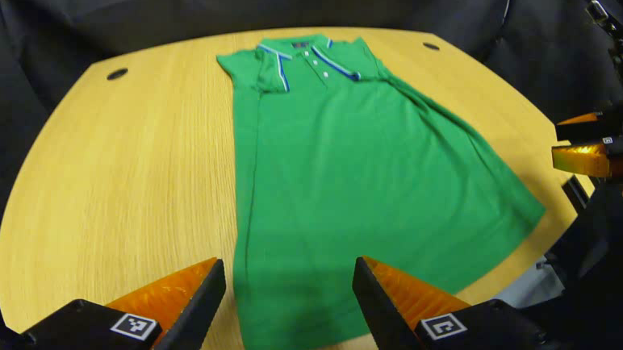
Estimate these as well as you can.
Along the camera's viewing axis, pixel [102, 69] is 42.1 cm out.
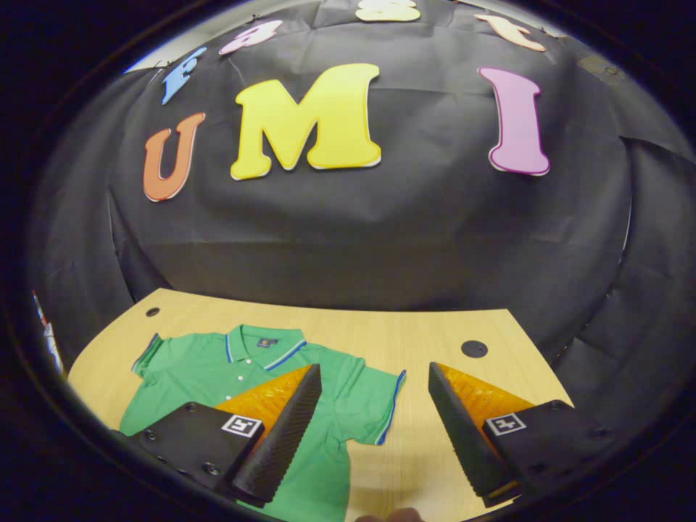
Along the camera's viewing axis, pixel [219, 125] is 43.5 cm out.
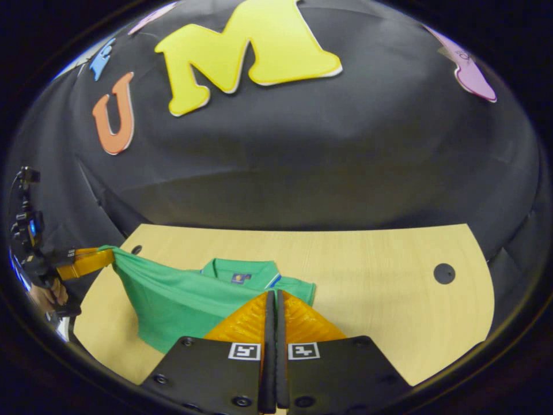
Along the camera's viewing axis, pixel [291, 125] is 28.3 cm out.
